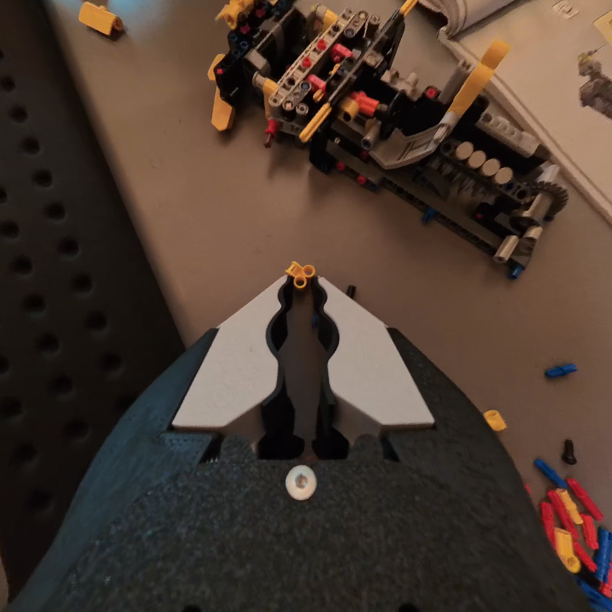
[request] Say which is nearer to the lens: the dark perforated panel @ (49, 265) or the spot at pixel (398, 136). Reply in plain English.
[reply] Of the dark perforated panel @ (49, 265) and the spot at pixel (398, 136), the lower depth value goes to the dark perforated panel @ (49, 265).
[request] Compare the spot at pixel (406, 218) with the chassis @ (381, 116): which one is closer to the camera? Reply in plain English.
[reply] Of the spot at pixel (406, 218) and the chassis @ (381, 116), the shallower in depth is the chassis @ (381, 116).
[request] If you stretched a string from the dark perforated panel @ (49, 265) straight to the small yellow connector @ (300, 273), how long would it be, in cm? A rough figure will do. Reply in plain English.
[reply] The Euclidean distance from the dark perforated panel @ (49, 265) to the small yellow connector @ (300, 273) measures 13 cm.
